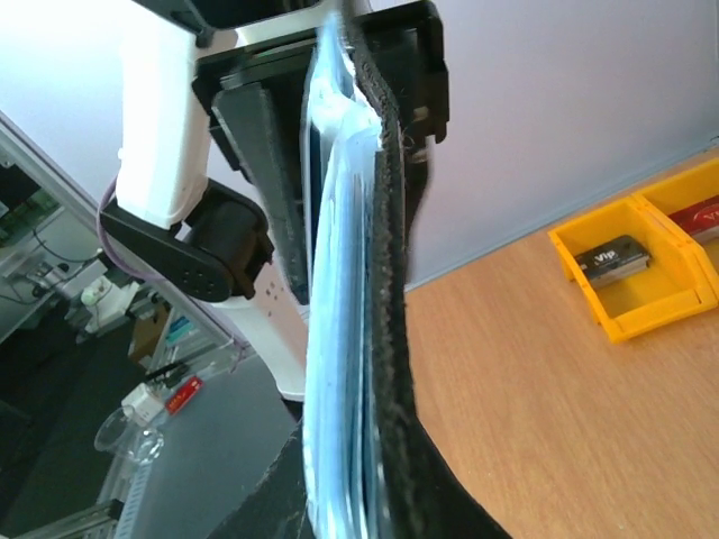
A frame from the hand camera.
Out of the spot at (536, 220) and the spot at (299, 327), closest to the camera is the spot at (299, 327).
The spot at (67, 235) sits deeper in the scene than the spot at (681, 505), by 1.541 m.
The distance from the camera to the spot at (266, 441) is 0.729 m.
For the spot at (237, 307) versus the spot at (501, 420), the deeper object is the spot at (501, 420).
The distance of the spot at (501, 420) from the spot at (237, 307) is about 0.361 m.
